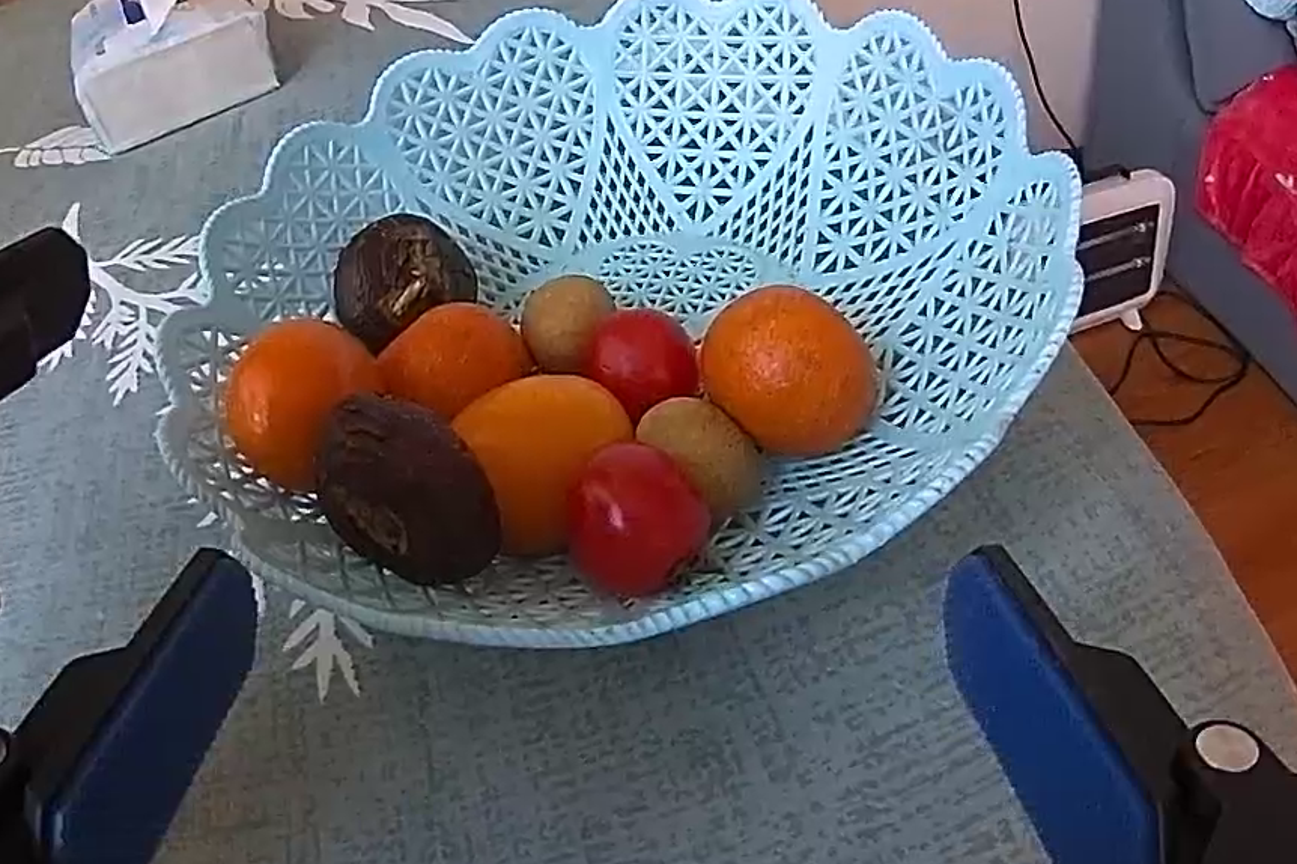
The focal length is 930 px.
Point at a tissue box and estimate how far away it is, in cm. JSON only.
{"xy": [163, 51], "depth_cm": 37.8}
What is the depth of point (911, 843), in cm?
13.5
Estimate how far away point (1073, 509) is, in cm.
18.5
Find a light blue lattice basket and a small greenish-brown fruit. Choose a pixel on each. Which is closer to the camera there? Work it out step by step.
Light blue lattice basket: pixel (689, 152), depth ≈ 28.3 cm
Small greenish-brown fruit: pixel (689, 432), depth ≈ 18.8 cm
Depths: 18.8 < 28.3
Answer: small greenish-brown fruit
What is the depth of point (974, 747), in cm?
14.7
